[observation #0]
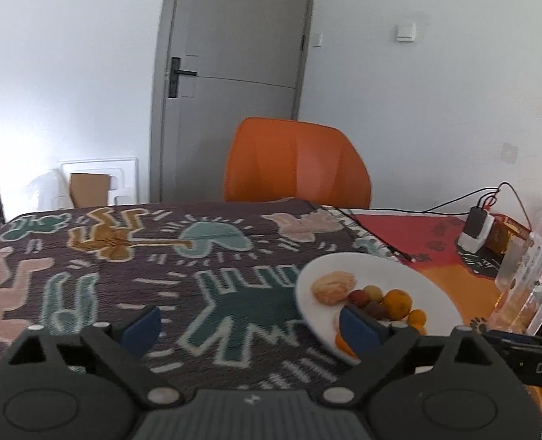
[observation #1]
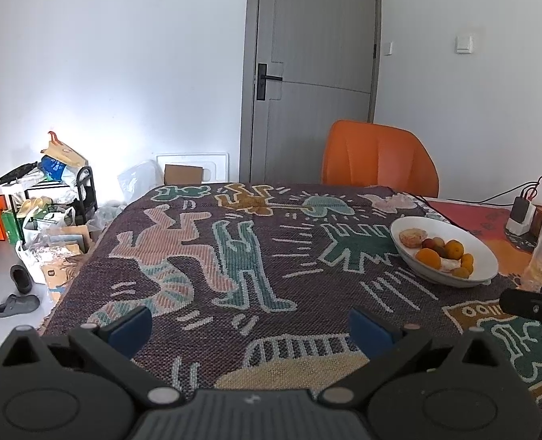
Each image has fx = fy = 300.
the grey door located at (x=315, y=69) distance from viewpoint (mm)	1715
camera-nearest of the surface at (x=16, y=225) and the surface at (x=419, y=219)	surface at (x=419, y=219)
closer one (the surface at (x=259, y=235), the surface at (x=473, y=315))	surface at (x=473, y=315)
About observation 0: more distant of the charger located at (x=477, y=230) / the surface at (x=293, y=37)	surface at (x=293, y=37)
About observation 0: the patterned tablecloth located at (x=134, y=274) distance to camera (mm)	332
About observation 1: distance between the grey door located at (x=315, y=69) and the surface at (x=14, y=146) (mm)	2167
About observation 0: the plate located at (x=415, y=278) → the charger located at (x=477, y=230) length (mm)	363
